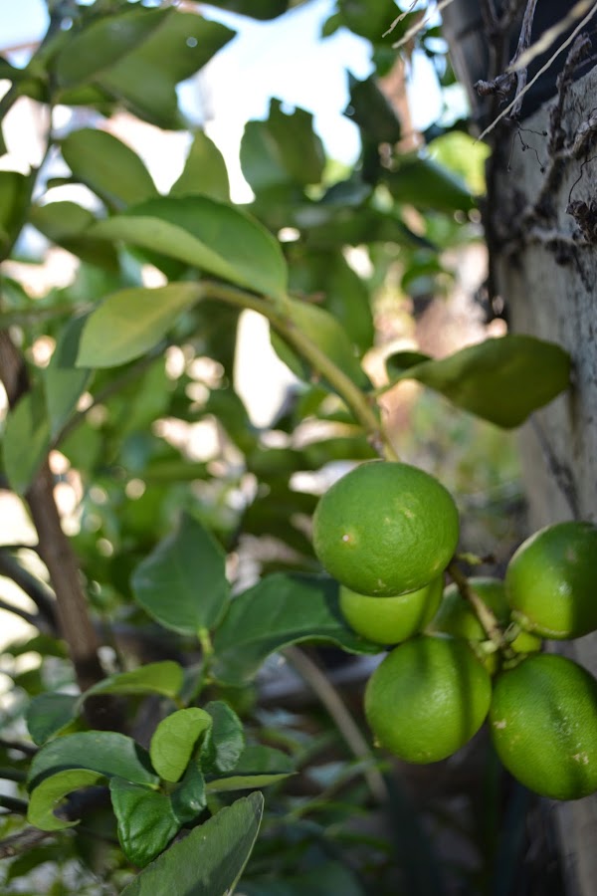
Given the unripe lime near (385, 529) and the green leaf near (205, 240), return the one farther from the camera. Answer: green leaf
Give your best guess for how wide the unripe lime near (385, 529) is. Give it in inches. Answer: 1.8
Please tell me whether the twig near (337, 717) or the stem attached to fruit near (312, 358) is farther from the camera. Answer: twig
